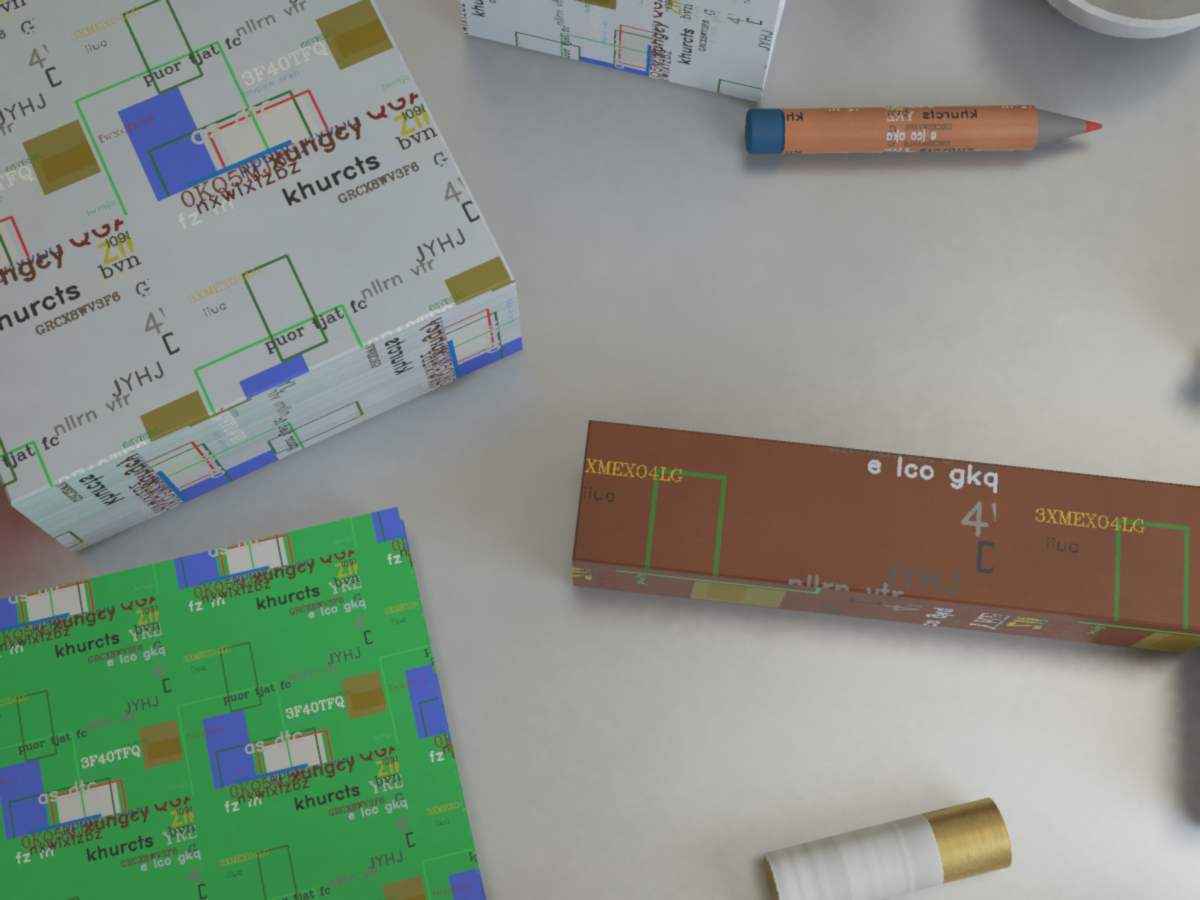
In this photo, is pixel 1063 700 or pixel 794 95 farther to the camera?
pixel 794 95

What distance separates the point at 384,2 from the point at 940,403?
0.238 metres

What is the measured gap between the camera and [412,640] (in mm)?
510

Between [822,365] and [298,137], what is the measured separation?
18.3cm

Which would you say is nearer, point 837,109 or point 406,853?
point 406,853

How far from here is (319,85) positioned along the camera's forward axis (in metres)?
0.513

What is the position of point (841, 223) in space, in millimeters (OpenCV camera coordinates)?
(81, -76, 569)

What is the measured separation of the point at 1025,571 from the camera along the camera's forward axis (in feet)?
1.629

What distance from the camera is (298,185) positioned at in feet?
1.652

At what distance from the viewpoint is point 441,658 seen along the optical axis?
1.727 feet

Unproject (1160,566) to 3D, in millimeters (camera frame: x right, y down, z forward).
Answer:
(165, 34, 497)

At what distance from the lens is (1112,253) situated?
56.6cm

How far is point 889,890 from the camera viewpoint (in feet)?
1.612

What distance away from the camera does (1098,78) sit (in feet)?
1.918

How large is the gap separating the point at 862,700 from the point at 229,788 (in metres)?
0.194

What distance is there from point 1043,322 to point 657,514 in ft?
0.508
